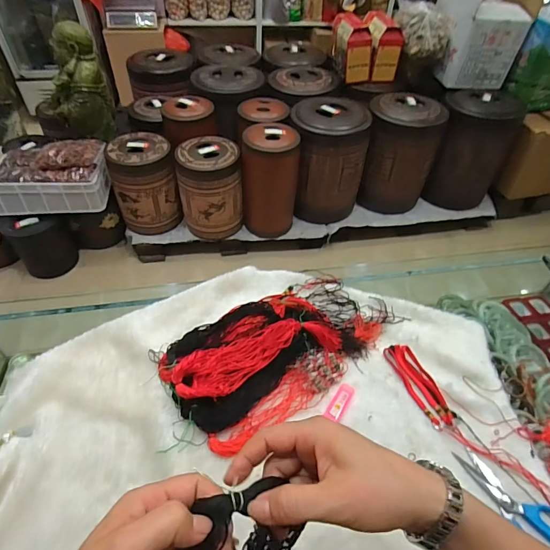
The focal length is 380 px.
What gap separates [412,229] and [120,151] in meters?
1.517

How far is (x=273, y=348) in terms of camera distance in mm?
586

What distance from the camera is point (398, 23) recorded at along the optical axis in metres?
1.831

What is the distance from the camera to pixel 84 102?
165.9 centimetres

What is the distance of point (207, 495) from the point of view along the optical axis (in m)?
0.253

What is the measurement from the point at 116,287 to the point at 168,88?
1185 mm

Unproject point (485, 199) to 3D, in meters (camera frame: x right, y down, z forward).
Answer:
(1.213, -0.436, 2.169)

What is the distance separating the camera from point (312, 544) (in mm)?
443

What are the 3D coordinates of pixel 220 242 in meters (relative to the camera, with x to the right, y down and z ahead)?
(-0.282, -0.168, 1.955)

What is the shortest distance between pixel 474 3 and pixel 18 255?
7.776 feet

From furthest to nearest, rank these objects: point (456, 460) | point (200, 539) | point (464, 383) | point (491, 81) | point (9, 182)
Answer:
point (491, 81) → point (9, 182) → point (464, 383) → point (456, 460) → point (200, 539)

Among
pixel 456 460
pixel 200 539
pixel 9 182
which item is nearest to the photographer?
pixel 200 539

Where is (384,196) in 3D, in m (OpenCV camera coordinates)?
(0.586, -0.418, 2.007)

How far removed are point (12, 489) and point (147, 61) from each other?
88.13 inches

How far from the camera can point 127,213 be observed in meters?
1.845

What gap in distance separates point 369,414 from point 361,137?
144.7cm

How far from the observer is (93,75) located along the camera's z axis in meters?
1.659

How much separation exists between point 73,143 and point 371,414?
171.0cm

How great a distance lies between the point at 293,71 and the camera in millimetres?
1954

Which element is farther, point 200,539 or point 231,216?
point 231,216

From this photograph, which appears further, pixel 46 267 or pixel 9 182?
pixel 46 267

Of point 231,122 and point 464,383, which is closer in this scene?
point 464,383

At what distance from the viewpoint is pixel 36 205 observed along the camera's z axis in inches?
65.80
